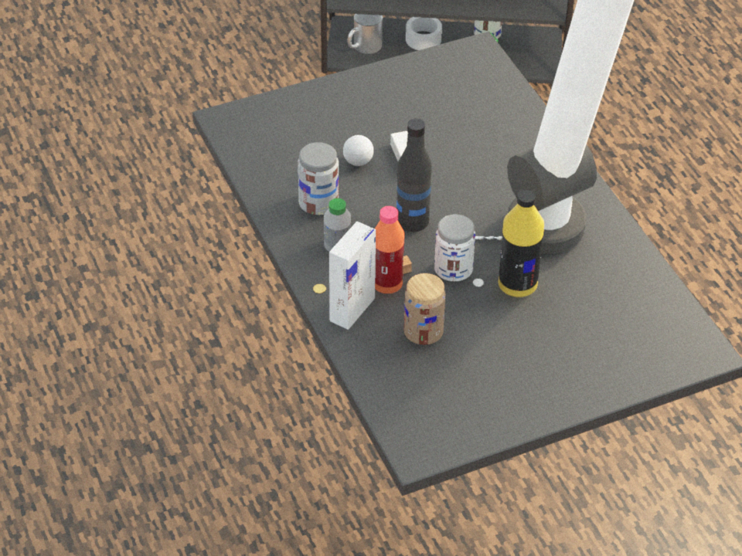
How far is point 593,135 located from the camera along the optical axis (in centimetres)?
468.2

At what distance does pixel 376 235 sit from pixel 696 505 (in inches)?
48.48

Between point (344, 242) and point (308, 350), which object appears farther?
point (308, 350)

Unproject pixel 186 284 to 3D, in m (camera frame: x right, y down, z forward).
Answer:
(-0.446, 0.016, 4.291)

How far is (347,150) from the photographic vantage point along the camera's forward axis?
3280mm

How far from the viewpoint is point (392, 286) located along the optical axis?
3.074m

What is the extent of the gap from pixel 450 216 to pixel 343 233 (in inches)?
7.67

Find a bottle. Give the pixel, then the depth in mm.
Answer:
[335, 222], 3101 mm

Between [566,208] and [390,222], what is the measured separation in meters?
0.348

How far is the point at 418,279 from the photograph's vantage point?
2.951 metres

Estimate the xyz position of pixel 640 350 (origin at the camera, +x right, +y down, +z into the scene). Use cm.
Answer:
(45.6, 12.4, 299.9)

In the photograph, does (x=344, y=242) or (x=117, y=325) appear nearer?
(x=344, y=242)

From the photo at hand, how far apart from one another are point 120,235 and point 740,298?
5.008 feet

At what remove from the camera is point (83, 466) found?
3.905 metres

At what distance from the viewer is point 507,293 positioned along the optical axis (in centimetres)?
308.6

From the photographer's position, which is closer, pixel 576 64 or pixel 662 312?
pixel 576 64

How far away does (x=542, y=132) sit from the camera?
2.998 meters

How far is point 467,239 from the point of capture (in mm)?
3037
